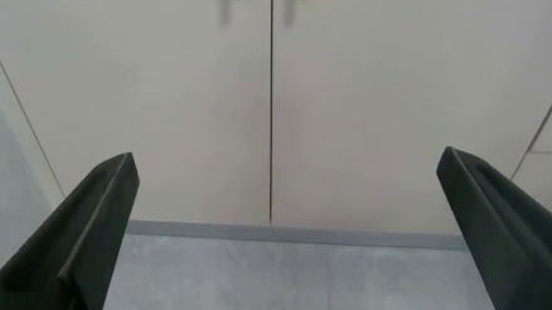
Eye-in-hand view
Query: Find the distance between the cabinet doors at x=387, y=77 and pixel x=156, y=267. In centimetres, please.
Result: around 59.1 centimetres
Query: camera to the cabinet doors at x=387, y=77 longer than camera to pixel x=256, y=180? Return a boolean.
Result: false
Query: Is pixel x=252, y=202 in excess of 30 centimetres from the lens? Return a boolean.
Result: true
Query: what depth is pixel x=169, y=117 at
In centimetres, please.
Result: around 64.7 centimetres
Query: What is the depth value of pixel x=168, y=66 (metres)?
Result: around 0.590 metres
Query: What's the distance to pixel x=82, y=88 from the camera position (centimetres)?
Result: around 61.7 centimetres
